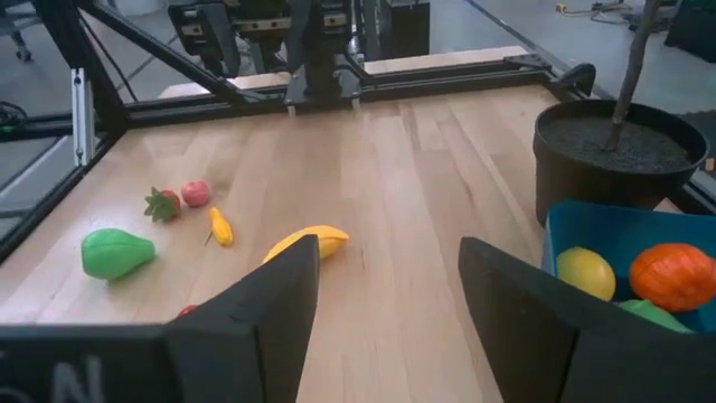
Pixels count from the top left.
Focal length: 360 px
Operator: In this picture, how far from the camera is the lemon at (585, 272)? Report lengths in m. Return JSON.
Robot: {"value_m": 0.26}
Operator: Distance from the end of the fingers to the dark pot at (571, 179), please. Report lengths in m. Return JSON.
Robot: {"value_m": 0.24}
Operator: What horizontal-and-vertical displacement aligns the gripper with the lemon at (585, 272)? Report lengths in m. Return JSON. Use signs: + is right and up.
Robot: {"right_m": 0.16, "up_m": -0.09}
